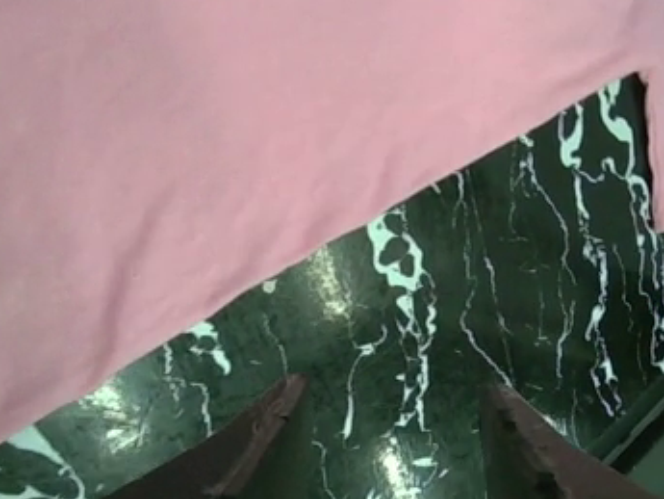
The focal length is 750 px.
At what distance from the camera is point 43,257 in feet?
0.772

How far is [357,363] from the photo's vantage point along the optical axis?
0.317 meters

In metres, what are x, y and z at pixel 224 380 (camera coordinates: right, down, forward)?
(-0.039, 0.049, 0.280)

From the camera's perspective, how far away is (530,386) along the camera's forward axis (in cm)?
38.9

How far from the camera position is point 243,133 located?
270 mm

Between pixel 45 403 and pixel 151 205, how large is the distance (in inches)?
2.78

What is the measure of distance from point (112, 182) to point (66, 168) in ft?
0.047

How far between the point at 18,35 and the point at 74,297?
7.8 cm

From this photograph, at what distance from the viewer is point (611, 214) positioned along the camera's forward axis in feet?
1.359

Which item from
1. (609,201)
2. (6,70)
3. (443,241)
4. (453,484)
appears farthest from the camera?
(609,201)

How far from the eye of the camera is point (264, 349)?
289mm

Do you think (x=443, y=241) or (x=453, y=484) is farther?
(x=453, y=484)

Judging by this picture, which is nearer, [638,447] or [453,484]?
[453,484]

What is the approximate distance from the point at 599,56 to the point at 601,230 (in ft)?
0.308

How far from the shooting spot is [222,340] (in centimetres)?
27.8

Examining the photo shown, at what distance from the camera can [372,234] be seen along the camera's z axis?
12.35 inches

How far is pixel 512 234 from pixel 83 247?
8.18 inches

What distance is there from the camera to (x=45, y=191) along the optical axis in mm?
233

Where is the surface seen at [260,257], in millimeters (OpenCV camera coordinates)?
(-25, 3, 279)

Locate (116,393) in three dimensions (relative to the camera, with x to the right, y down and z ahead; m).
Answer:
(-0.072, 0.049, 0.256)

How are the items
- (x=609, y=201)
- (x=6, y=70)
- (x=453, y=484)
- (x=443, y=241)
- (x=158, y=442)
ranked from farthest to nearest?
(x=609, y=201), (x=453, y=484), (x=443, y=241), (x=158, y=442), (x=6, y=70)

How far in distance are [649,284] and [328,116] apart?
26.4 cm

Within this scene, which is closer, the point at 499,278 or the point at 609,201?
the point at 499,278
